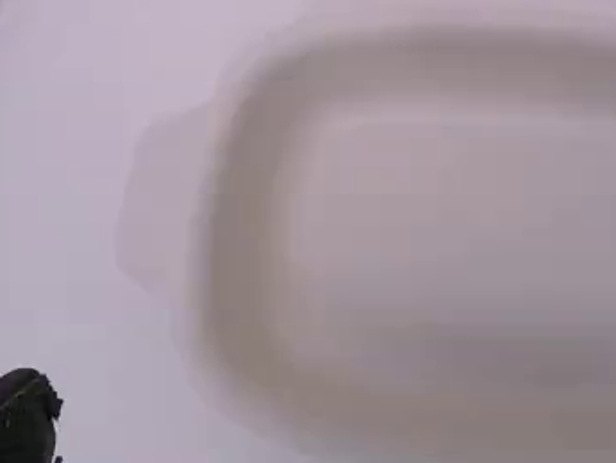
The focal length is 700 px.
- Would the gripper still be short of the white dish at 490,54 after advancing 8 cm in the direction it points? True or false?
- true
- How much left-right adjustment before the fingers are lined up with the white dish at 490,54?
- 36 mm to the right
